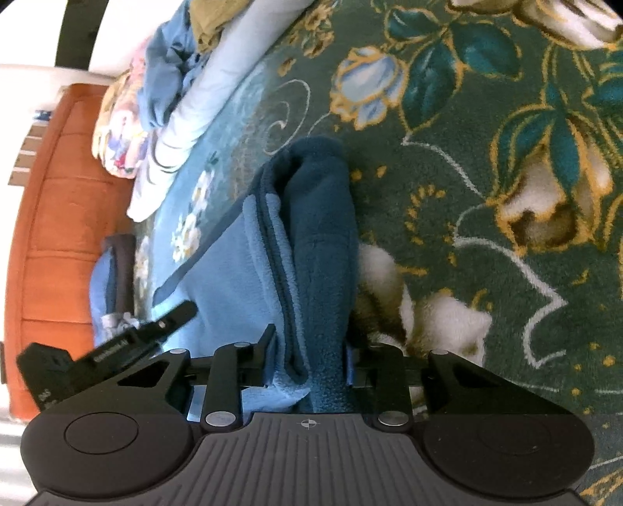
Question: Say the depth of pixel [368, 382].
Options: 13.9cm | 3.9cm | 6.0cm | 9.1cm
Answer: 9.1cm

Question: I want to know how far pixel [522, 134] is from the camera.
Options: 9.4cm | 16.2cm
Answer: 9.4cm

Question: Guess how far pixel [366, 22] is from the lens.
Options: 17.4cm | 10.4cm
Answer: 17.4cm

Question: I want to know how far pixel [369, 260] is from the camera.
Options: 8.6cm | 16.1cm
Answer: 16.1cm

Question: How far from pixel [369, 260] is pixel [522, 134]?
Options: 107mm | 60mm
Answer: 107mm

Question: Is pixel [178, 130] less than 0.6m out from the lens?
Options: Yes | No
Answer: Yes

